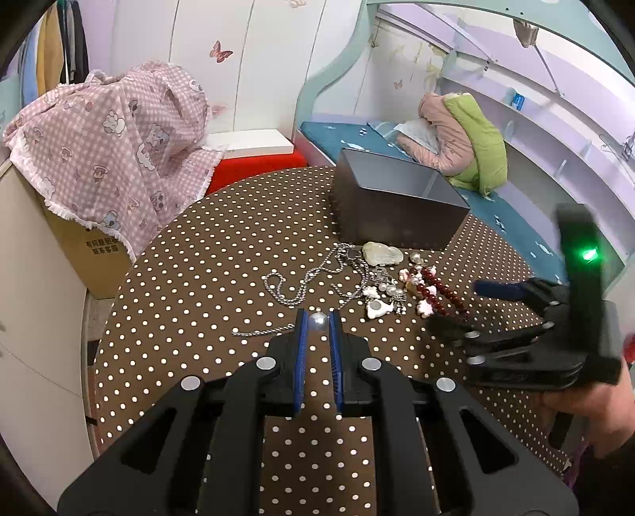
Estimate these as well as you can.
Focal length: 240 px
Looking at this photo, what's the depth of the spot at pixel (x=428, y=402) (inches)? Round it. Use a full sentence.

In this image, the depth of the spot at pixel (x=428, y=402) is roughly 2 inches.

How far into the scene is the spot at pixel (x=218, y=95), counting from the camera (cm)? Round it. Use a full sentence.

The spot at pixel (x=218, y=95) lies at roughly 105 centimeters from the camera.

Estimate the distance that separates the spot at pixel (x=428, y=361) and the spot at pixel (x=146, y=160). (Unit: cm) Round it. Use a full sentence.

The distance from the spot at pixel (x=428, y=361) to the spot at pixel (x=146, y=160) is 76 centimeters.

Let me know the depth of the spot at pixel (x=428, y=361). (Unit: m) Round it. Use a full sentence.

The spot at pixel (x=428, y=361) sits 0.17 meters from the camera.

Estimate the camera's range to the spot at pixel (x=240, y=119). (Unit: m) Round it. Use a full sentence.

From where the picture was taken, the spot at pixel (x=240, y=119) is about 1.22 meters away.

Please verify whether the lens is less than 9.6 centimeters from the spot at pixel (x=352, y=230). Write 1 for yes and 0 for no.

0

